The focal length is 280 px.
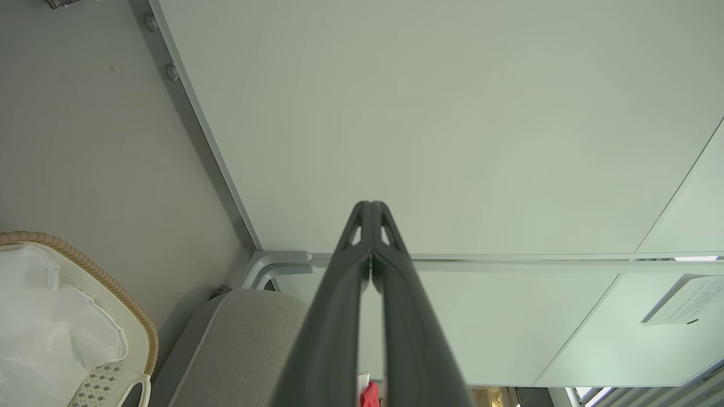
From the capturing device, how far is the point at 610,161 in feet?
1.98

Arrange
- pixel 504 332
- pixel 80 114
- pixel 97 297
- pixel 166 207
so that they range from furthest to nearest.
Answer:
1. pixel 504 332
2. pixel 166 207
3. pixel 80 114
4. pixel 97 297

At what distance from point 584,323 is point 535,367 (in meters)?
0.32

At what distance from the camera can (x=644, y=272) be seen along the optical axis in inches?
29.50

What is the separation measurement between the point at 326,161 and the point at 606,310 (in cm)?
101.0

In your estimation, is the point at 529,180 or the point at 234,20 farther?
the point at 529,180

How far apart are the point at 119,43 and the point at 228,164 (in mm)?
313

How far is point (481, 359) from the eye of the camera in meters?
1.08

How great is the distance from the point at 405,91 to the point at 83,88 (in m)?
0.60

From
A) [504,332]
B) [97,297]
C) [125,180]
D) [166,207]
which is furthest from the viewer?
[504,332]

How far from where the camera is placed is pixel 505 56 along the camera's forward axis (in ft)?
1.69

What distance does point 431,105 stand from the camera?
1.913ft

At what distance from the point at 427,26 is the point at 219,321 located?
0.77m

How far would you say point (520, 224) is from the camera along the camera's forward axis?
74.0 centimetres

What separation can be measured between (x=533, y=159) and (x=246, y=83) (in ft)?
2.18

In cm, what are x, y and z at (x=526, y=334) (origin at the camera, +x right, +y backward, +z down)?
(59.3, -96.7, 43.4)

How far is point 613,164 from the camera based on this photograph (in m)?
0.61

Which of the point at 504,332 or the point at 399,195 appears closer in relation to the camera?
the point at 399,195

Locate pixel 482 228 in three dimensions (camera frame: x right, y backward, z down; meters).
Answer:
(0.332, -0.758, 0.038)

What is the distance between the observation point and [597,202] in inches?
26.30

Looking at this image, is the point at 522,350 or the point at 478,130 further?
the point at 522,350

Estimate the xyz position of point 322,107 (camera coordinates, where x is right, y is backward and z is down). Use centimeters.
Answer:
(-8.9, -59.9, -23.7)

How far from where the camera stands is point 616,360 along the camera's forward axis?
1.02 meters
